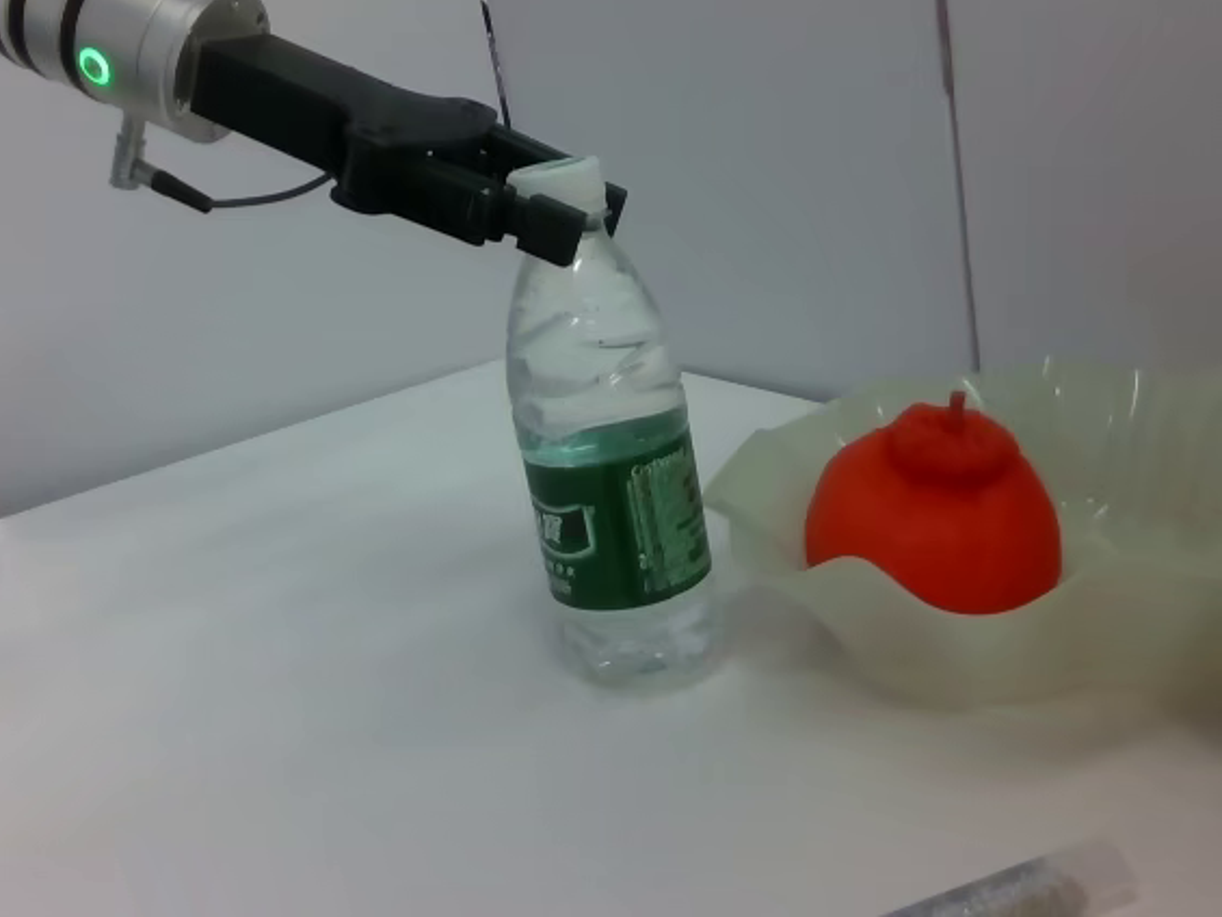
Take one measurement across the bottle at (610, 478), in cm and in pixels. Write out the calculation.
True span ≈ 17.8 cm
Edges: (558, 161), (644, 679)
Apparent span = √((644 − 558)² + (679 − 161)²) = 525 px
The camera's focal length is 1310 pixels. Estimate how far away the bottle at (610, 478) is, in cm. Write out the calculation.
Distance = focal length × true span ÷ apparent span = 1310 × 17.8 ÷ 525 = 44.4 cm
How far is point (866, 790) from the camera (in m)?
0.38
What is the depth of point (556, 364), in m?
0.43
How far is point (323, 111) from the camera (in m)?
0.43
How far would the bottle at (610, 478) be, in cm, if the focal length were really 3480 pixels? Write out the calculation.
Distance = focal length × true span ÷ apparent span = 3480 × 17.8 ÷ 525 = 118.0 cm
